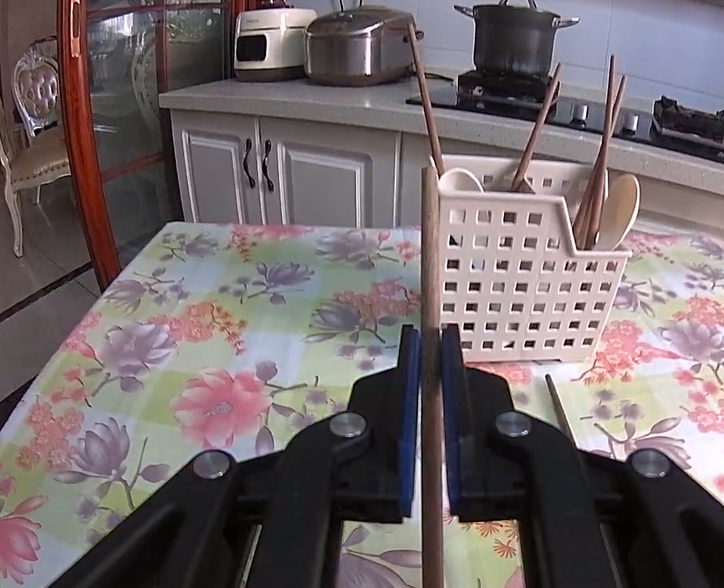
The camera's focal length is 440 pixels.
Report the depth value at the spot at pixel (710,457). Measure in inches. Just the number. 9.3
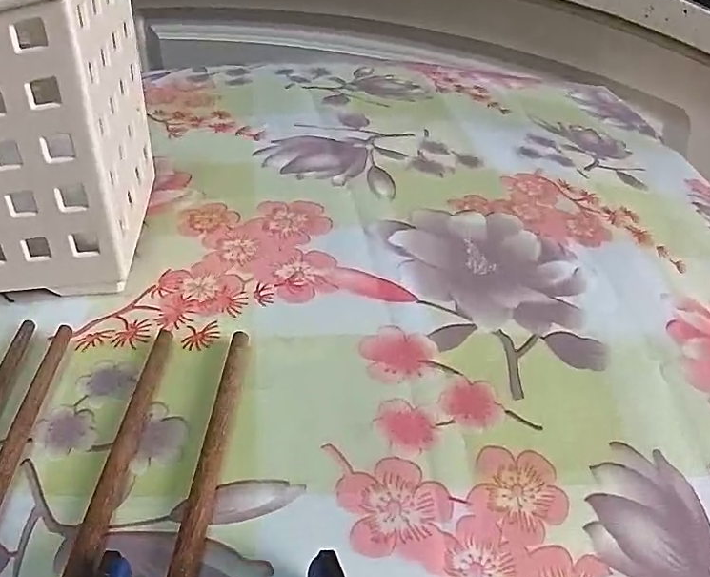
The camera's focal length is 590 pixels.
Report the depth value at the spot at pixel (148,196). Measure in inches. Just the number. 9.0
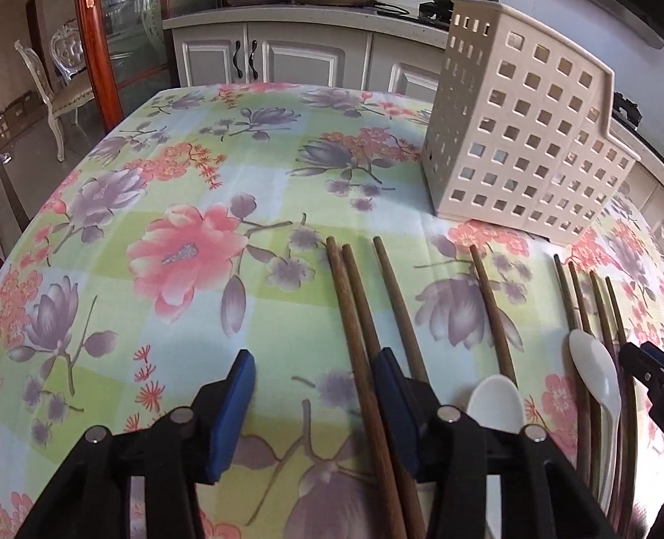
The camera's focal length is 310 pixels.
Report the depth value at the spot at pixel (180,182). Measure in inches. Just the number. 8.2
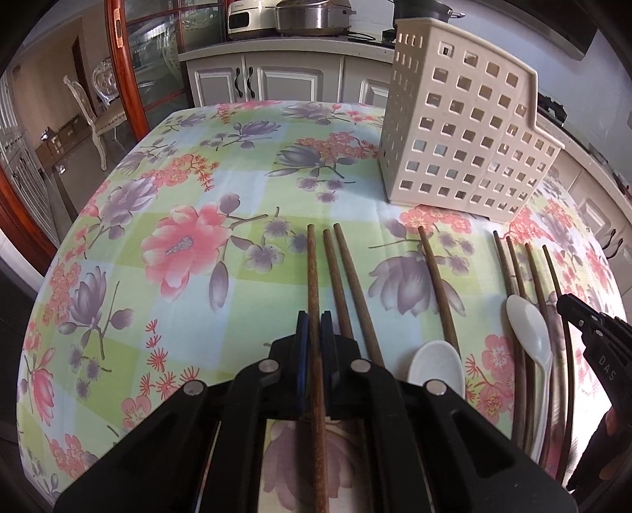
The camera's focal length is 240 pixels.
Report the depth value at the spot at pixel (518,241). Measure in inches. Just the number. 7.1
